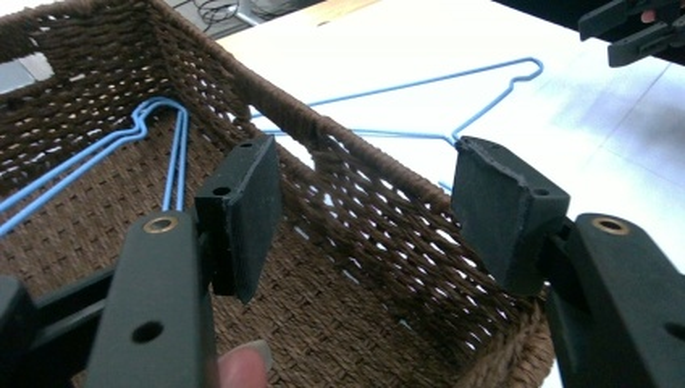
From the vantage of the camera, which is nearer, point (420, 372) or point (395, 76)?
point (420, 372)

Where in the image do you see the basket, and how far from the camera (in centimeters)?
(167, 134), 34.7 centimeters

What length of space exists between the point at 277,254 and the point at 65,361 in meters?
0.20

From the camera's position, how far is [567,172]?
1.114 feet

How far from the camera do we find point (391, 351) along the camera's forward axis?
0.22 meters

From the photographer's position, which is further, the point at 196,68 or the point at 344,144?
the point at 196,68

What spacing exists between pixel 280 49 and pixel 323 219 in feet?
1.05

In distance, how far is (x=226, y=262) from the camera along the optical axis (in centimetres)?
8.1

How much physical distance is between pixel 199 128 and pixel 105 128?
8.8cm

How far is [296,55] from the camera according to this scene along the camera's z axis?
0.46m

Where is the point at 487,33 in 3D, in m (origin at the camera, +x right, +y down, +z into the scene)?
(0.215, -0.240, 0.519)

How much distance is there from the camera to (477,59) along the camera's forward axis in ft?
1.55

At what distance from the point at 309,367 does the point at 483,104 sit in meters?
0.34

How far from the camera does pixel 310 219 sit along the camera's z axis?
263mm

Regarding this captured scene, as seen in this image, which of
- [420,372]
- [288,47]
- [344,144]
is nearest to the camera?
[344,144]

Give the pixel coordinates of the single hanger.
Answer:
[437,80]

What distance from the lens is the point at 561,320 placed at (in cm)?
7.2

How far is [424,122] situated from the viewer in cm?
38.0

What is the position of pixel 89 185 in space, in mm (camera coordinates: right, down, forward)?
(-219, -8, 302)
